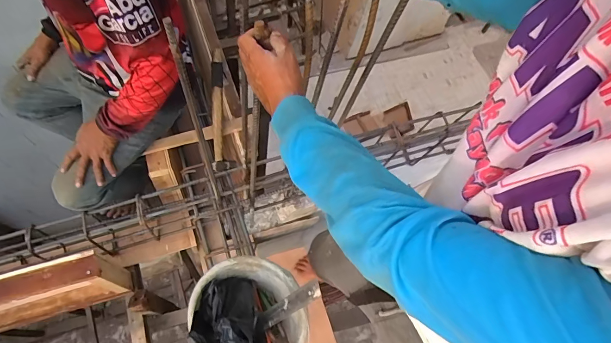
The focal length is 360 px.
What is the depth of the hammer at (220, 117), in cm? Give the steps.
Opposite edges: (215, 49), (222, 171)
Actual span across the line of sight ~ 35.2 cm
Span in the image = sqrt((222 - 215)**2 + (171 - 49)**2) = 122 px
Depth = focal length * actual span / span in the image = 360 * 35.2 / 122 = 103.9 cm
